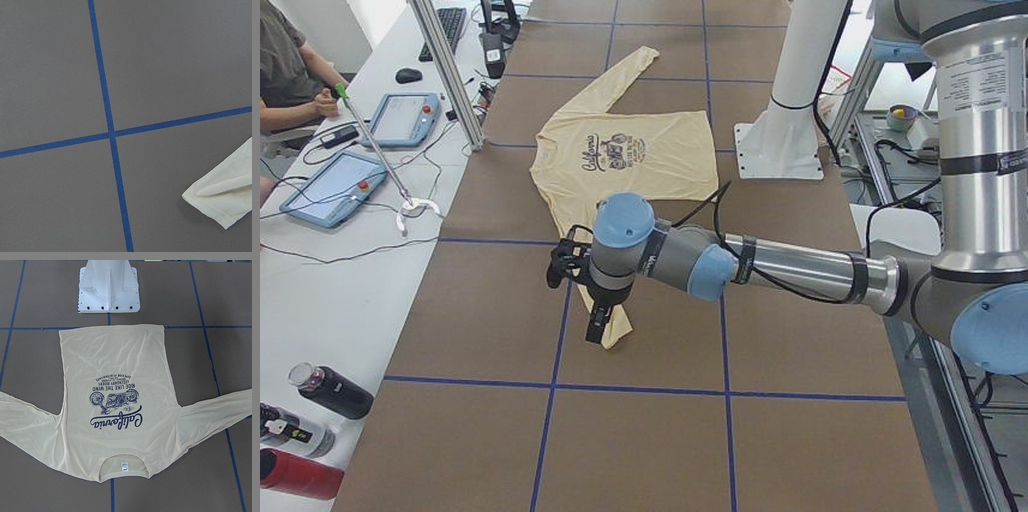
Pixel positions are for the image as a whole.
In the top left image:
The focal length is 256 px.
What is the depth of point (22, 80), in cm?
42.4
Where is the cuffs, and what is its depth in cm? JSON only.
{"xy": [219, 211], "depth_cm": 37.8}
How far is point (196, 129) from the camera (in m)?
0.412
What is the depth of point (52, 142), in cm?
40.6
